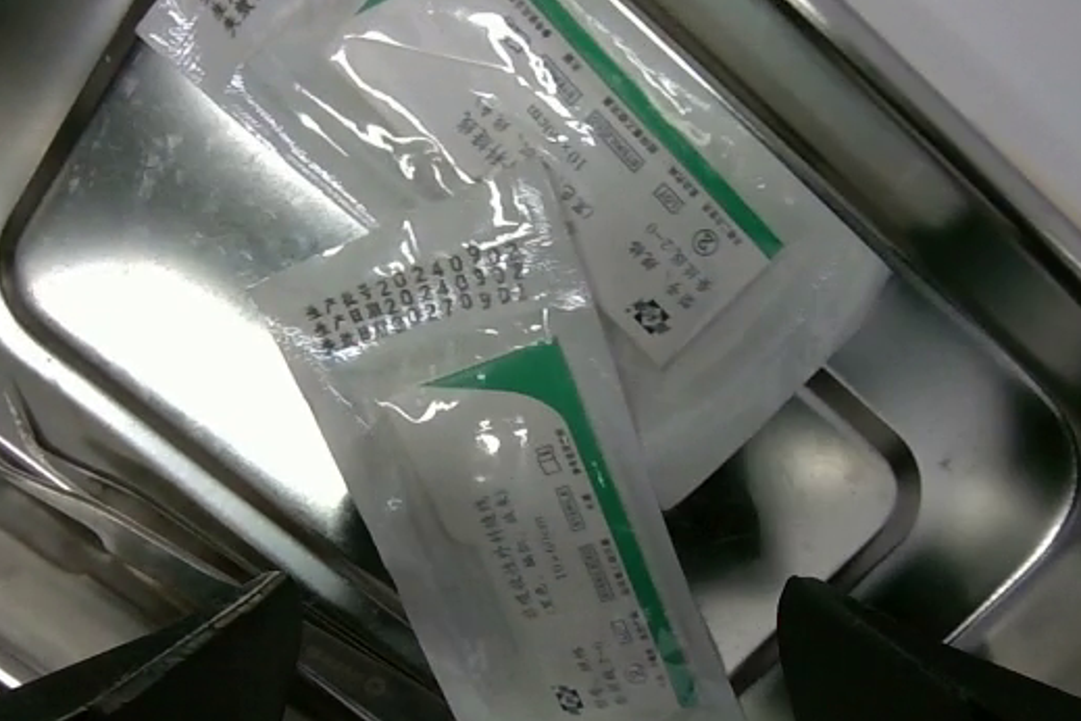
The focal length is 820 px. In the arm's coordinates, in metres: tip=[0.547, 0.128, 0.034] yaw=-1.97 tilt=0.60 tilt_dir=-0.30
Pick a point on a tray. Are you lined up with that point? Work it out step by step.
Tray: at (105, 332)
Where the gripper would land, going straight down: (525, 567)
Offset right in the picture: about -0.083 m
Offset up in the picture: about 0.042 m
Picture right, in the arm's axes = (cos(yaw), sin(yaw)) = (cos(-1.97), sin(-1.97)) = (-0.389, -0.921)
Picture up, in the arm's axes = (-sin(yaw), cos(yaw)) = (0.921, -0.389)
Move = offset right * picture right + offset up * picture up = -0.083 * (-0.389, -0.921) + 0.042 * (0.921, -0.389) = (0.071, 0.060) m
New position = tip + move = (0.547, 0.128) + (0.071, 0.060) = (0.618, 0.188) m
Length of the move = sqrt(0.071^2 + 0.060^2) = 0.093 m
Lined up (within 0.02 m)? 0.093 >= 0.02, so no
